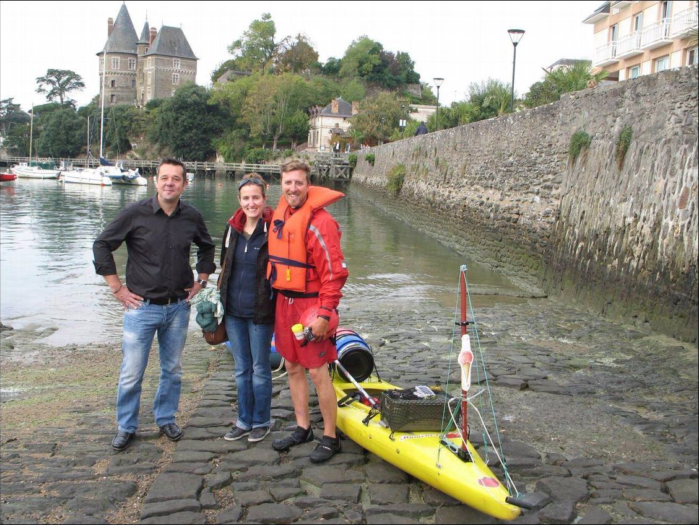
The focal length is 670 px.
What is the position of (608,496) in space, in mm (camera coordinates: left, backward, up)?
(-1471, -3815, -1324)

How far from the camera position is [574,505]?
3706 millimetres

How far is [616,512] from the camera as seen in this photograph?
3641 mm

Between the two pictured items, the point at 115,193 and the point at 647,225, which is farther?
the point at 115,193

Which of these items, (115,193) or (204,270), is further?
(115,193)

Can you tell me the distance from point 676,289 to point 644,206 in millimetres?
1724

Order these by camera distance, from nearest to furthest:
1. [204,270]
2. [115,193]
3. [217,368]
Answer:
[204,270] → [217,368] → [115,193]

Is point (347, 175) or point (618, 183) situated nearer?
point (618, 183)

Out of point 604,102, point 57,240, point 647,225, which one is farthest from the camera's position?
point 57,240

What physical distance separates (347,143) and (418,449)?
67463 mm

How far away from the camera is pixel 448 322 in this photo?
360 inches

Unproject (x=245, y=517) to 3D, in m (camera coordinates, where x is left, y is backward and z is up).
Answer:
(0.55, -3.56, -1.35)

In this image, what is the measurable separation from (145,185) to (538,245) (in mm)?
47460

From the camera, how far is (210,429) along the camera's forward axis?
478cm

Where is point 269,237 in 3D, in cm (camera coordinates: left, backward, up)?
(52, -432, 16)

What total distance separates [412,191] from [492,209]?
10.3 metres

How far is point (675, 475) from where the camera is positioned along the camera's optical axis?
4060 millimetres

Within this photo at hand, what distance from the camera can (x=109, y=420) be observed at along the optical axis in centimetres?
501

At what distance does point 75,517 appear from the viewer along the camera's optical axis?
347cm

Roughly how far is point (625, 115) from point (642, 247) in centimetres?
251

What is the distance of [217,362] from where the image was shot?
702 cm

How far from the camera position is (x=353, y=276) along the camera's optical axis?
1423 centimetres

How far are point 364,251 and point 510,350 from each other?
1117 centimetres
